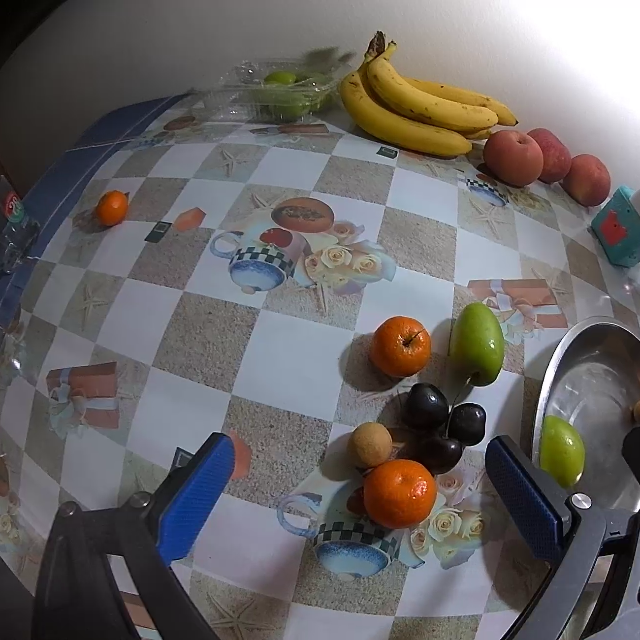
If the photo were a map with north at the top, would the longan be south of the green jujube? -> yes
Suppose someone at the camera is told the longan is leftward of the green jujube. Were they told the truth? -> yes
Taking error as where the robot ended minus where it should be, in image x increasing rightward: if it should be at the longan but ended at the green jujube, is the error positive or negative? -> positive
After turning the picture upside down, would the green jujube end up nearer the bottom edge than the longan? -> yes
